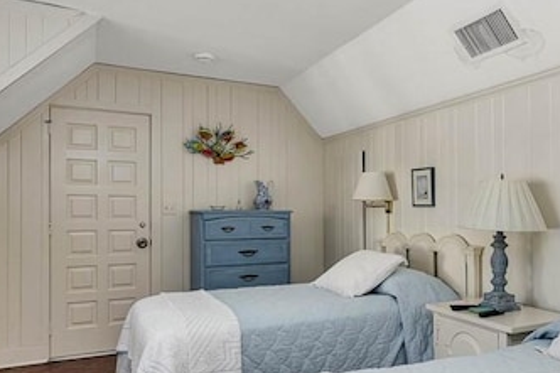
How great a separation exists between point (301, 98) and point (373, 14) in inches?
71.6

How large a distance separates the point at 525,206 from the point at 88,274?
3.58 metres

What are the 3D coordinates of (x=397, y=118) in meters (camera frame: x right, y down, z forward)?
(0.96, -0.53, 4.06)

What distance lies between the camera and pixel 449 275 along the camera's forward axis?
133 inches

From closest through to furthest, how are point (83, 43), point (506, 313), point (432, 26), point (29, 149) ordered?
point (506, 313), point (432, 26), point (83, 43), point (29, 149)

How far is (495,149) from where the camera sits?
305 cm

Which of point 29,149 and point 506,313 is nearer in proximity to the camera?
point 506,313

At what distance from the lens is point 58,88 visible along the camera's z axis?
4.15 metres

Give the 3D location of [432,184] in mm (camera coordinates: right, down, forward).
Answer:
(1123, -7, 3598)

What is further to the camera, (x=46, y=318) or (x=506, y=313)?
(x=46, y=318)

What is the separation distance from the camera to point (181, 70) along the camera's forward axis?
15.2ft

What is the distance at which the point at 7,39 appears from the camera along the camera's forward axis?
10.4ft

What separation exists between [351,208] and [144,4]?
246 cm

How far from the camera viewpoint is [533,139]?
2.76 metres

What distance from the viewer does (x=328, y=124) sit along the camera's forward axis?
4.97 m

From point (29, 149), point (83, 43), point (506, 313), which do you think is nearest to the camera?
point (506, 313)

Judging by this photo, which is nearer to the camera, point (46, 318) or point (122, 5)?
point (122, 5)

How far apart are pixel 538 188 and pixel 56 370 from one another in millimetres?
3753

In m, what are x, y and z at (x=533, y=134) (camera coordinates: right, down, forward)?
(1.44, -0.29, 2.77)

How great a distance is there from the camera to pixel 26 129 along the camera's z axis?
438 centimetres

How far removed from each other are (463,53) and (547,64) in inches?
19.9

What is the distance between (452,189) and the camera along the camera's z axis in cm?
340

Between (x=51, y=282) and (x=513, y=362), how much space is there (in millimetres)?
3852
